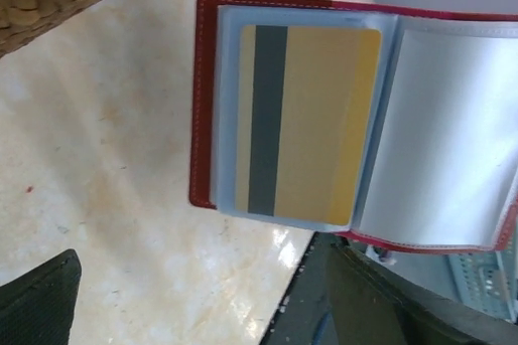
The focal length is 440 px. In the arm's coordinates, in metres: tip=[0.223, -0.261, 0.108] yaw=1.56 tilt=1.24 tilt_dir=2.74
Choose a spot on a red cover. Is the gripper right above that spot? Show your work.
Red cover: pixel (200, 170)
Where the gripper would land: (61, 265)
Gap right in the image ≈ 0.038 m
Gap up in the image ≈ 0.045 m
Image right, in the arm's axes = (cos(yaw), sin(yaw)) = (cos(1.56), sin(1.56)) = (0.011, 1.000)
Image up, in the arm's axes = (-sin(yaw), cos(yaw)) = (-1.000, 0.011)
Move = gap right × image right + gap up × image up = 0.038 × (0.011, 1.000) + 0.045 × (-1.000, 0.011) = (-0.045, 0.038) m
Target = tip + move = (0.223, -0.261) + (-0.045, 0.038) = (0.178, -0.223) m
Distance to move = √((-0.045)² + 0.038²) = 0.059 m
Lined up (within 0.02 m)? 0.059 ≥ 0.02, so no
